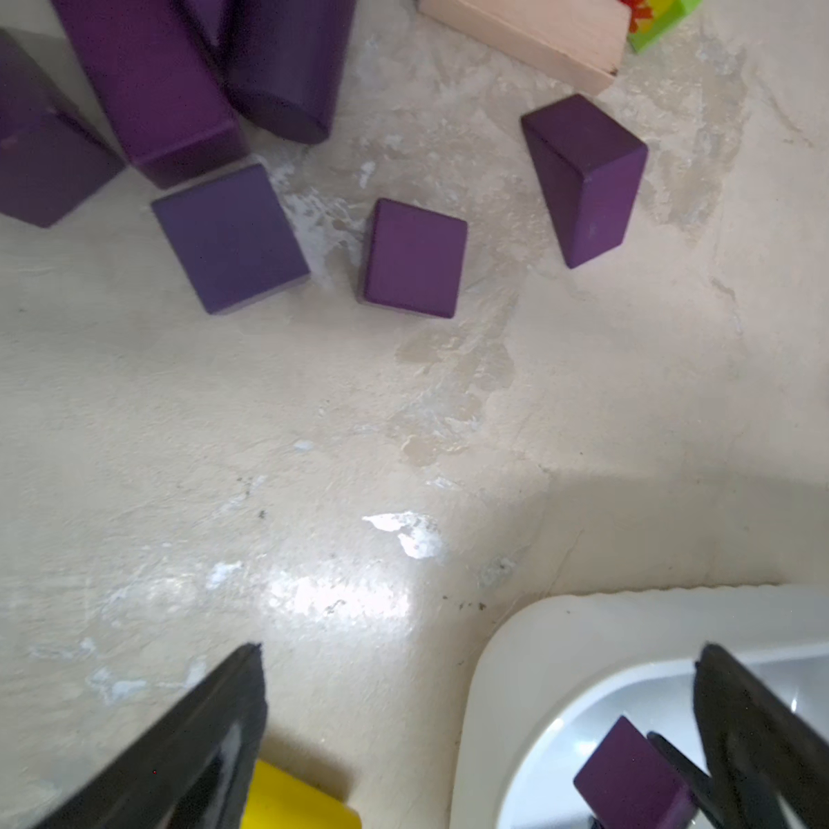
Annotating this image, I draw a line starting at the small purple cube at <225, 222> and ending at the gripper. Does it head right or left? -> right
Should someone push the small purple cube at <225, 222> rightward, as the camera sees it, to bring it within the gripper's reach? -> yes
